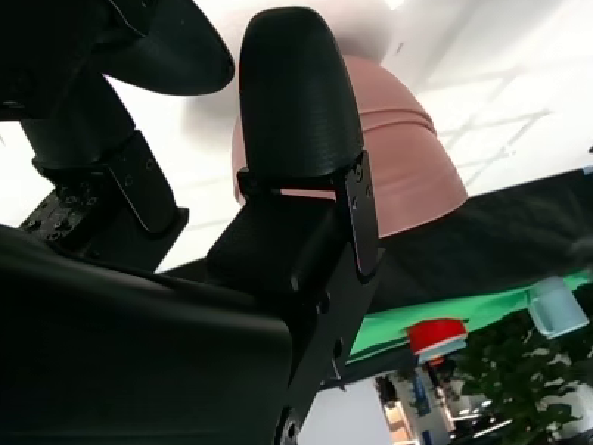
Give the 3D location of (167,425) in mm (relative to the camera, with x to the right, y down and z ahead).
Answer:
(-16, 25, 75)

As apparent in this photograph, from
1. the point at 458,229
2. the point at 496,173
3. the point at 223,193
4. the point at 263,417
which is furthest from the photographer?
the point at 458,229

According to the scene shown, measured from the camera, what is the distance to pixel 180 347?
0.07 meters

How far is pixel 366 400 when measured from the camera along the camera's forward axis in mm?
1777

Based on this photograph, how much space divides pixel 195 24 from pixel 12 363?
2.90 inches

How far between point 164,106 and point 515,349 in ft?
13.61

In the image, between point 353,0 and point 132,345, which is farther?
point 353,0

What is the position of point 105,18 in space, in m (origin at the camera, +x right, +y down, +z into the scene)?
(-0.030, -0.032, 0.088)

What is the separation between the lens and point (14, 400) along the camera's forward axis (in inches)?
2.35

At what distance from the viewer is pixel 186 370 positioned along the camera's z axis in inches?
2.98

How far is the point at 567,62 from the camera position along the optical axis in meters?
0.47

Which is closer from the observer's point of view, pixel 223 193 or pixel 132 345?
pixel 132 345

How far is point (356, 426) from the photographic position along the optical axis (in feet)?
5.76

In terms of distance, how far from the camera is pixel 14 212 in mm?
402

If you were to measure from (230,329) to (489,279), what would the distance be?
2.984 feet

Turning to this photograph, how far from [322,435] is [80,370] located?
1757mm

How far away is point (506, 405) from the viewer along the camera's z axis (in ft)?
13.44

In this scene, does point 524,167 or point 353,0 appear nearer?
point 353,0

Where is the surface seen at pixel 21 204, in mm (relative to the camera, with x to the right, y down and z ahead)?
(-186, -13, 395)

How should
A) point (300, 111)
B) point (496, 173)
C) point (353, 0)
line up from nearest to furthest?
point (300, 111)
point (353, 0)
point (496, 173)

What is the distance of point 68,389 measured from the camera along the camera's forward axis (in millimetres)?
64

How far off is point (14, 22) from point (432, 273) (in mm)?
858
